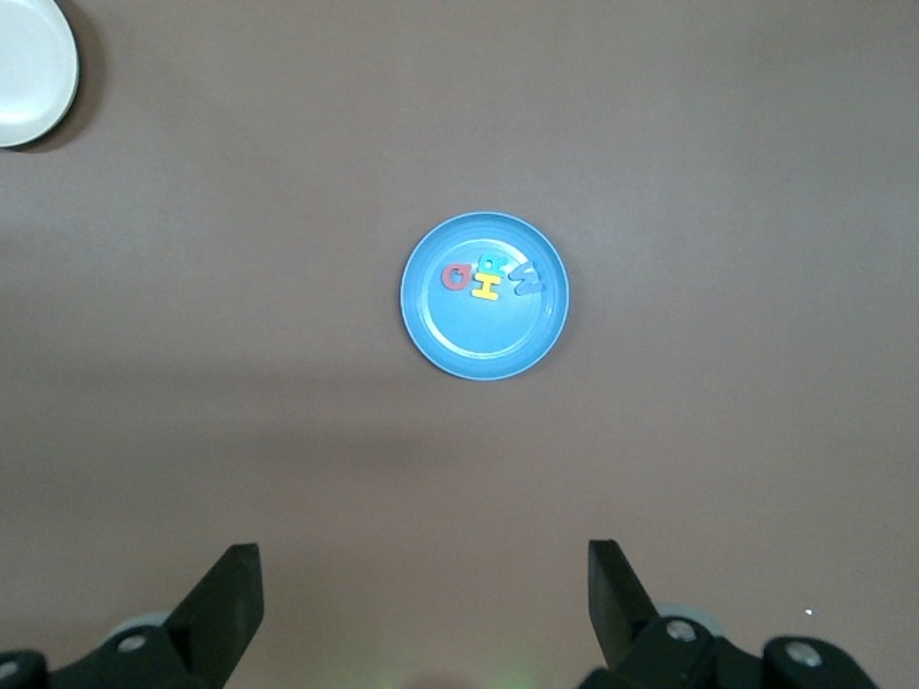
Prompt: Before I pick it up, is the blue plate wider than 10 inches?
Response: no

